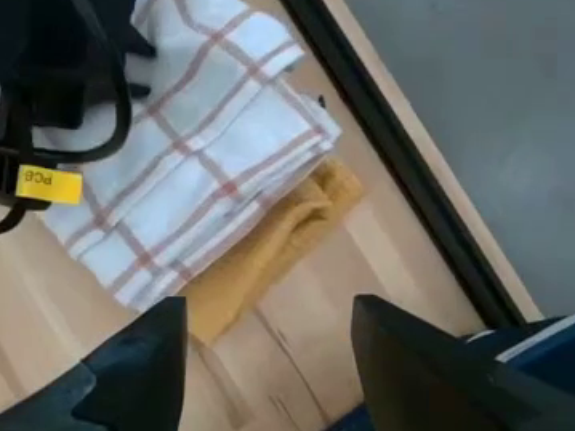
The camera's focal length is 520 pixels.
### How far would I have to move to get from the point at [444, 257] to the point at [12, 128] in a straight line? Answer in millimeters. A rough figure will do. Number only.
326

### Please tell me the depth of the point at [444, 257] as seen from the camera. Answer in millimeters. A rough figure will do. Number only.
427

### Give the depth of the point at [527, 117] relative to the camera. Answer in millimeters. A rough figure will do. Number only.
1405

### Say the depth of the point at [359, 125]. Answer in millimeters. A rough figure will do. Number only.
421

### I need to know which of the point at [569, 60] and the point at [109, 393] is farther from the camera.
point at [569, 60]

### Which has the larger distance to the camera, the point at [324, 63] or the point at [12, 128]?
point at [324, 63]

